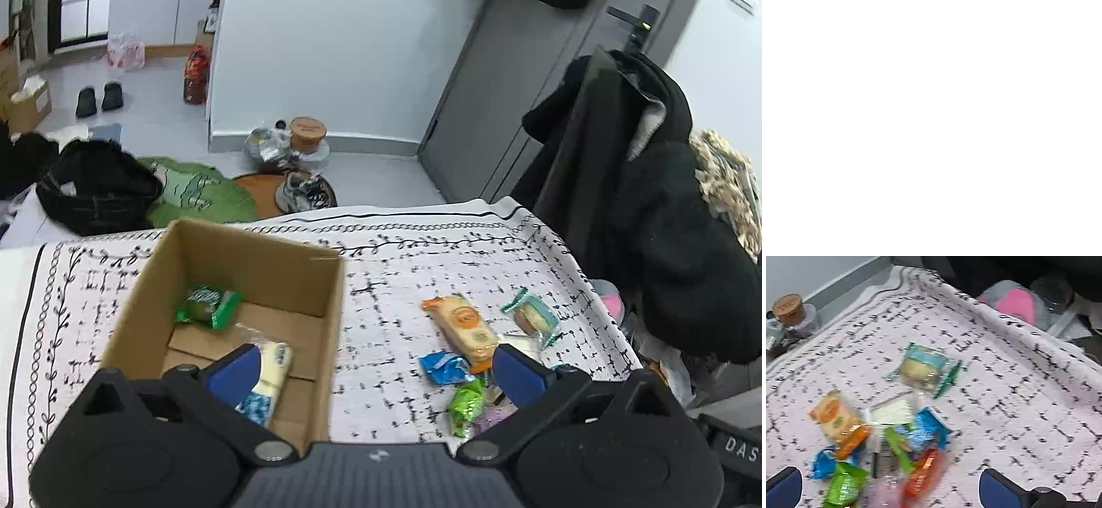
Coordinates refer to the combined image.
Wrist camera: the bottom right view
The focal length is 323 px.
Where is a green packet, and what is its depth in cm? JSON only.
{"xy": [843, 489], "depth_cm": 30.2}
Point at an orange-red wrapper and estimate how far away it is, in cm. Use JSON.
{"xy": [923, 476], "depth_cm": 29.3}
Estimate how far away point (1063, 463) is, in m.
0.266
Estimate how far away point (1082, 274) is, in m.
0.303
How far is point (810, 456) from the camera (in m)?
0.371
